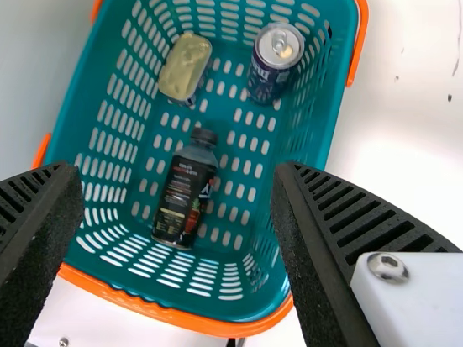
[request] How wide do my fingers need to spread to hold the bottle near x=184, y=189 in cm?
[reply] 6 cm.
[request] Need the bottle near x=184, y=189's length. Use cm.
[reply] 16 cm.
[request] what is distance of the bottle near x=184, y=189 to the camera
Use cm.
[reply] 43 cm.
